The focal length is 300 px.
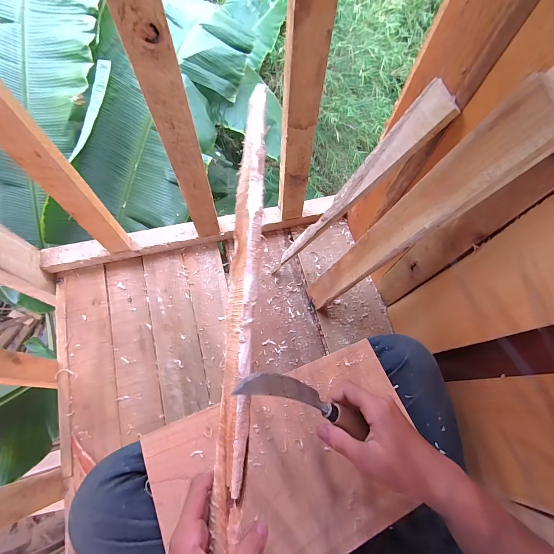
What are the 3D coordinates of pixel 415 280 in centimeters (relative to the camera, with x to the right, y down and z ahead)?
(25.8, 0.6, 55.0)

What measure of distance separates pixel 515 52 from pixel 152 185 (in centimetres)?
126.2

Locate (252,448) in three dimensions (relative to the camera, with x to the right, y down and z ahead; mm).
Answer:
(-31, 213, 367)

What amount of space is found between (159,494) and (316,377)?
0.232m

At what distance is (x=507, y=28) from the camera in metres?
0.290

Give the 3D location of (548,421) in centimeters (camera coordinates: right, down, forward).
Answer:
(35.3, 18.8, 38.4)

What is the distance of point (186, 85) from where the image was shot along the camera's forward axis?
124.8 centimetres

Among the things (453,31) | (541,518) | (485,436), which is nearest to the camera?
(453,31)

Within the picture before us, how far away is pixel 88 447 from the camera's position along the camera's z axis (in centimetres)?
56.0

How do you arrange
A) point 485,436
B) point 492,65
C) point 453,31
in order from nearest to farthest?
1. point 492,65
2. point 453,31
3. point 485,436

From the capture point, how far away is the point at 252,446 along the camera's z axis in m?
0.368

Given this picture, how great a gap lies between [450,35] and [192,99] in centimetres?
113.6

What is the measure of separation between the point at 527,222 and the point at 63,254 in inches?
31.93

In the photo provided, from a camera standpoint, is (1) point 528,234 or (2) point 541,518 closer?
(1) point 528,234

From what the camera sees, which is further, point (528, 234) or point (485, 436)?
point (485, 436)

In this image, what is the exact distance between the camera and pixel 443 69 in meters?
0.372

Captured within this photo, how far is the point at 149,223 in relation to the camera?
1293mm

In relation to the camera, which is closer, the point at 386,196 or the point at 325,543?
the point at 325,543

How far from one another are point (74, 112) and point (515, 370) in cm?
148.1

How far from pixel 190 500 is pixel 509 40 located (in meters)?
0.537

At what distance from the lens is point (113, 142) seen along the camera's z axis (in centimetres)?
117.9

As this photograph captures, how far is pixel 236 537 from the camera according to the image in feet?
0.814

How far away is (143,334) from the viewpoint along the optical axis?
64.3 cm
